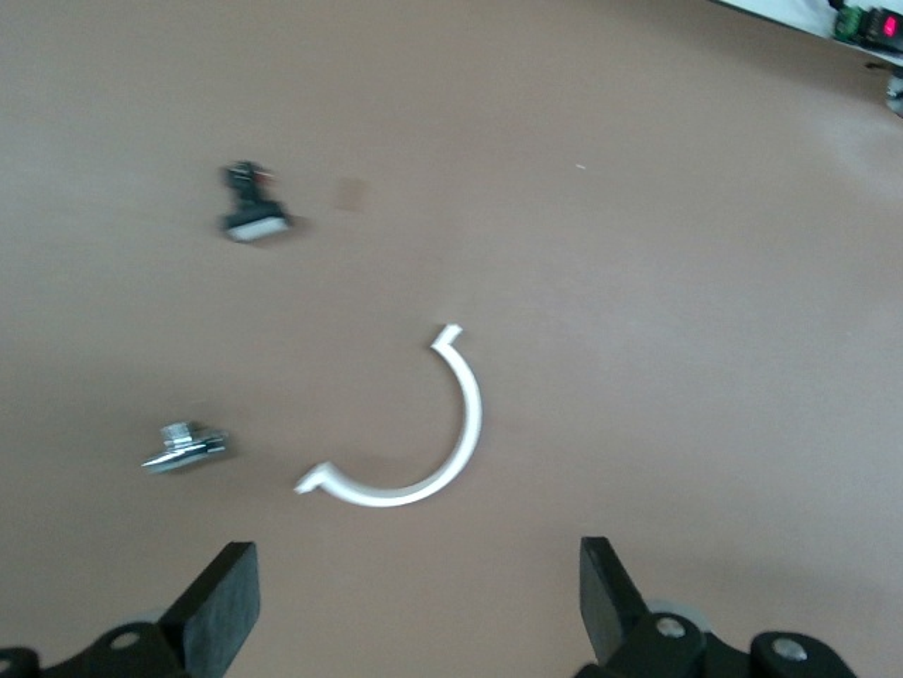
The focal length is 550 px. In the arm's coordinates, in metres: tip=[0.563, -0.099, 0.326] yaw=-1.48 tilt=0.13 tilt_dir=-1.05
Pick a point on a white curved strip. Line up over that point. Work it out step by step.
White curved strip: pixel (473, 414)
Where the gripper would land: (401, 402)
Gap right in the picture: about 0.064 m
Gap up in the picture: about -0.012 m
Picture right, in the arm's axes = (cos(yaw), sin(yaw)) = (cos(-1.48), sin(-1.48)) = (0.091, -0.996)
Picture up, in the arm's axes = (-sin(yaw), cos(yaw)) = (0.996, 0.091)
Move = gap right * picture right + gap up * picture up = 0.064 * (0.091, -0.996) + (-0.012) * (0.996, 0.091) = (-0.006, -0.065) m
Target = tip + move = (0.563, -0.099) + (-0.006, -0.065) = (0.557, -0.164) m
Distance to move = sqrt((-0.006)^2 + (-0.065)^2) = 0.065 m
Already lined up (within 0.02 m)? 0.065 >= 0.02, so no
